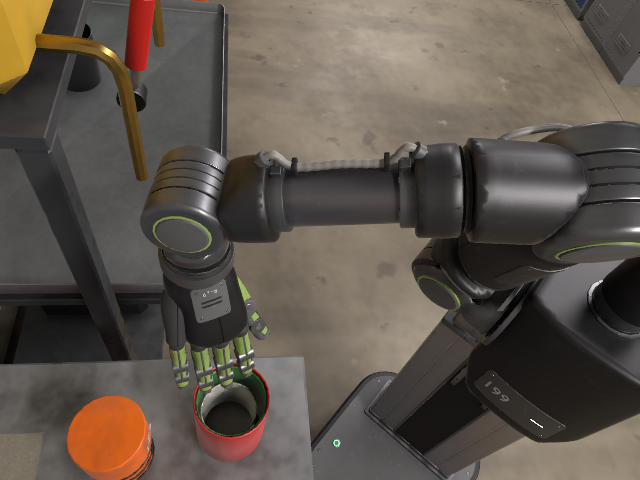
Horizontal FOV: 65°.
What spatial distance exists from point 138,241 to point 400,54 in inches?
89.24

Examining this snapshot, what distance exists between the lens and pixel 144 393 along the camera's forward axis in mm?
710

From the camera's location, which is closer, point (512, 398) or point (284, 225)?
point (284, 225)

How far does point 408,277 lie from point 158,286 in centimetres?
126.1

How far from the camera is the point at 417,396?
116.0 centimetres

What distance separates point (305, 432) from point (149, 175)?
603 mm

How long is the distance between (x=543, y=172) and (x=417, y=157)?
0.083 metres

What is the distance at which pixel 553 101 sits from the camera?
9.114 feet

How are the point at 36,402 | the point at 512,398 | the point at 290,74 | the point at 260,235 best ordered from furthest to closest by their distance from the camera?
1. the point at 290,74
2. the point at 36,402
3. the point at 512,398
4. the point at 260,235

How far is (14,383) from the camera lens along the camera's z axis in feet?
2.264

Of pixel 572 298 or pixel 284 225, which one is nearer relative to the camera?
pixel 284 225

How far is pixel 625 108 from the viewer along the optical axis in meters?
2.851

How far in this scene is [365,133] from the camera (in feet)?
7.836

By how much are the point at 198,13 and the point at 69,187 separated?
0.951m

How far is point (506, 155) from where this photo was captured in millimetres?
337

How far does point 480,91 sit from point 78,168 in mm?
2275

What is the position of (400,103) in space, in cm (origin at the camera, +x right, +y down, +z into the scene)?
(40.6, -68.9, 255.6)

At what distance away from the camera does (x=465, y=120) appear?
2.562 meters

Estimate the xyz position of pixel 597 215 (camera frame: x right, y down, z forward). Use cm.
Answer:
(18.3, -1.6, 33.3)

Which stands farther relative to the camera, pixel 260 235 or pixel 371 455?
pixel 371 455

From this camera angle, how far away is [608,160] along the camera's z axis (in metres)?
0.339

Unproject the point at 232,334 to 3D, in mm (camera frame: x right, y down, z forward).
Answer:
(-88, 95, 507)

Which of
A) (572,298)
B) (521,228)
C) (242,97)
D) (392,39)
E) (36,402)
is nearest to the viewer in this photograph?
(521,228)
